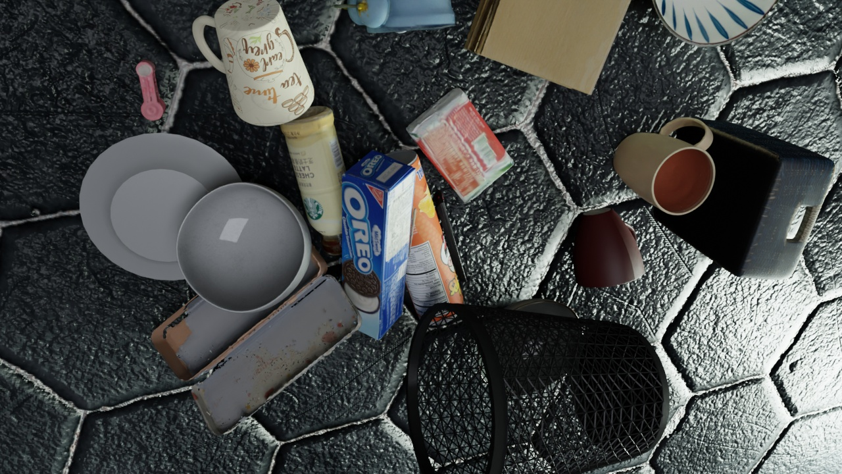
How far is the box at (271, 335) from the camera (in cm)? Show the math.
Endpoints: (170, 367), (325, 262)
Physical size: about 21.2 cm
Apparent size = sqrt((325 - 170)^2 + (367 - 262)^2) = 187 px
Focal length: about 600 px
Distance = focal length * physical size / apparent size = 600 * 21.2 / 187 = 68.0 cm
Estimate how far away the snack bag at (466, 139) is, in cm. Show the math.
Endpoints: (429, 107), (491, 184)
Physical size: about 11.4 cm
Apparent size = sqrt((491 - 429)^2 + (184 - 107)^2) = 99 px
Distance = focal length * physical size / apparent size = 600 * 11.4 / 99 = 69.1 cm
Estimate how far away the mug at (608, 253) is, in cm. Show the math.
Endpoints: (608, 208), (608, 287)
Physical size: about 10.3 cm
Apparent size = 287 - 208 = 79 px
Distance = focal length * physical size / apparent size = 600 * 10.3 / 79 = 78.2 cm
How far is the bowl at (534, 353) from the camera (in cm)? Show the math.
Endpoints: (514, 302), (546, 388)
Physical size: about 12.5 cm
Apparent size = sqrt((546 - 514)^2 + (388 - 302)^2) = 92 px
Distance = focal length * physical size / apparent size = 600 * 12.5 / 92 = 81.5 cm
